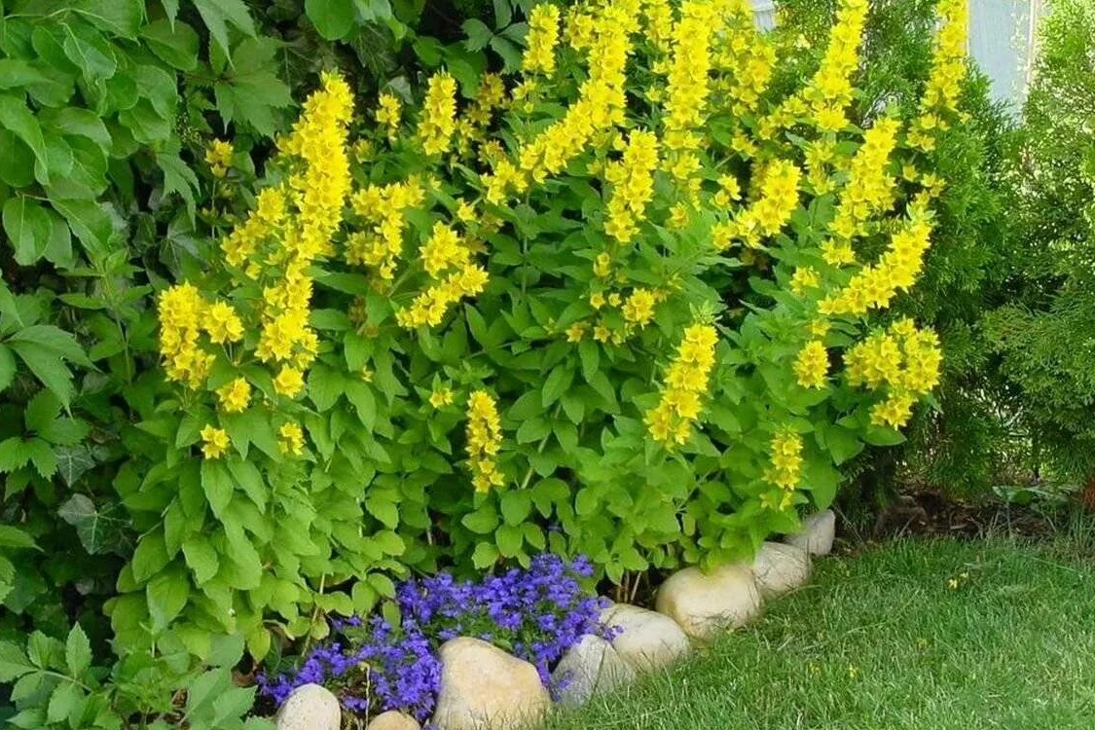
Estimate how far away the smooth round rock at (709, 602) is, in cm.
302.0
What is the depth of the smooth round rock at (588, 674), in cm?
278.3
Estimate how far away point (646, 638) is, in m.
2.869
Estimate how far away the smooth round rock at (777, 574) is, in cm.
317.8
